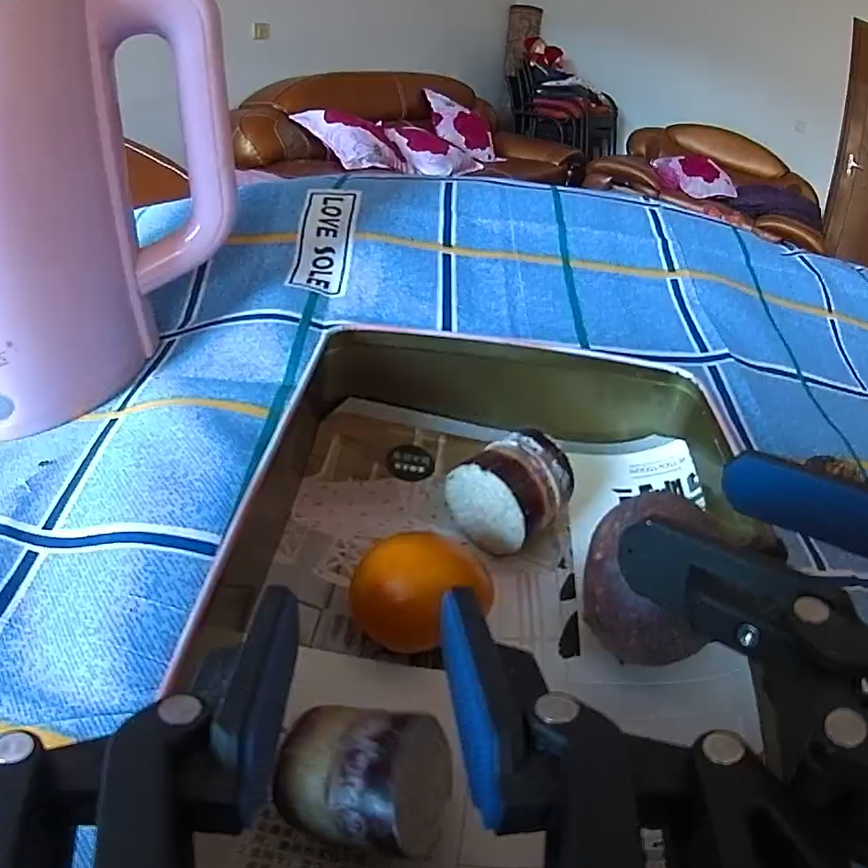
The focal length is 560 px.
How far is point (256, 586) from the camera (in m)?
0.161
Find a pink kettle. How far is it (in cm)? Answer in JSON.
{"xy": [19, 274], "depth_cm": 20.2}
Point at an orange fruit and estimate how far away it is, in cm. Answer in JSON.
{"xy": [402, 577], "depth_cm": 14.2}
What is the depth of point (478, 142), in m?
2.628
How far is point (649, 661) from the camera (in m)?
0.139
